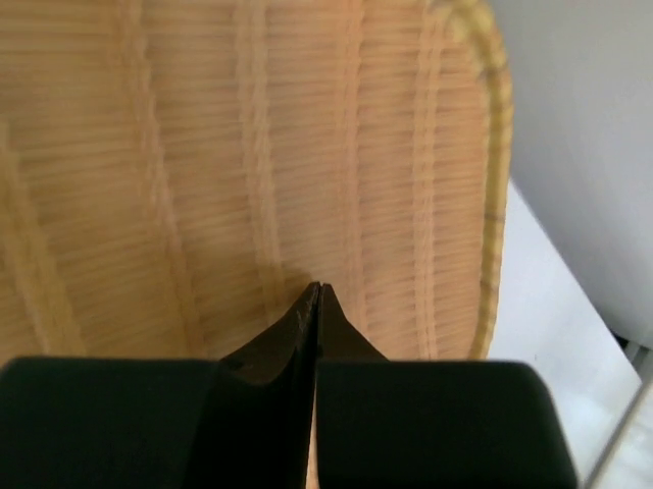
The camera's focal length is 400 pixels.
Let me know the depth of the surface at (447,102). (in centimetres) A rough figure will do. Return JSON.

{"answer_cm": 15}

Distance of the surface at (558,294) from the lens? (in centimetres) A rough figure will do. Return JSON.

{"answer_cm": 26}

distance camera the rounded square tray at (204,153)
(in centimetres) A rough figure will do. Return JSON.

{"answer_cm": 12}

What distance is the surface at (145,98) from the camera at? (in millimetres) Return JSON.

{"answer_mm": 109}

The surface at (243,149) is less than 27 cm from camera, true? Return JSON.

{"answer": true}

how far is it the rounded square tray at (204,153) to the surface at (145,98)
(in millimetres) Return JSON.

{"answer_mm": 21}

